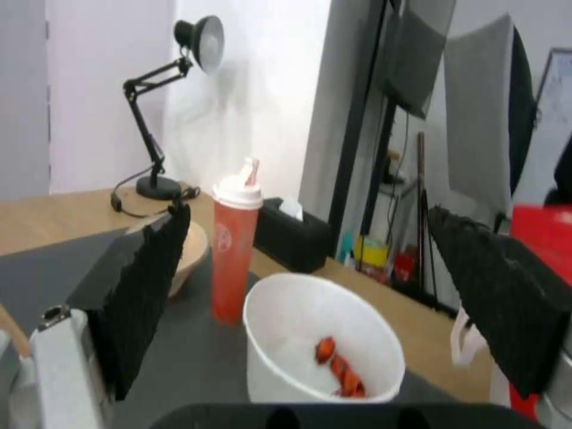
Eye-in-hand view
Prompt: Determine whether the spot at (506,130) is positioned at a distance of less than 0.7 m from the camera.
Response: No.

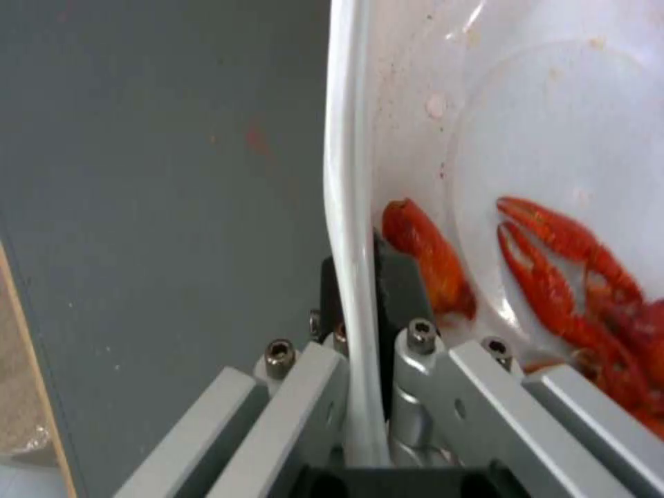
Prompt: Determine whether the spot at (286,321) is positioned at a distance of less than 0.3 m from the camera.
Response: Yes.

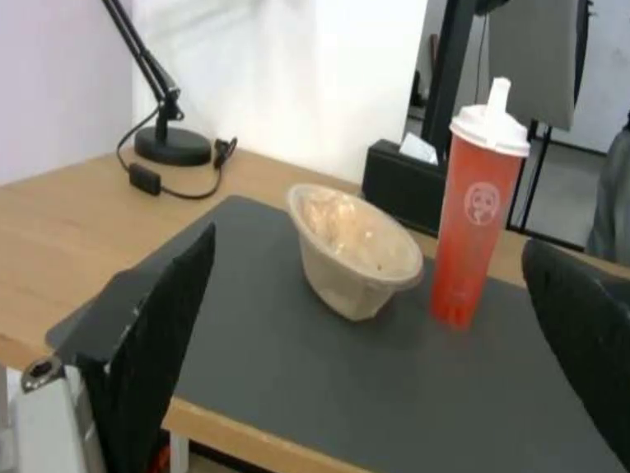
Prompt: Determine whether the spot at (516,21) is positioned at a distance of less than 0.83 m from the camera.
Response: No.

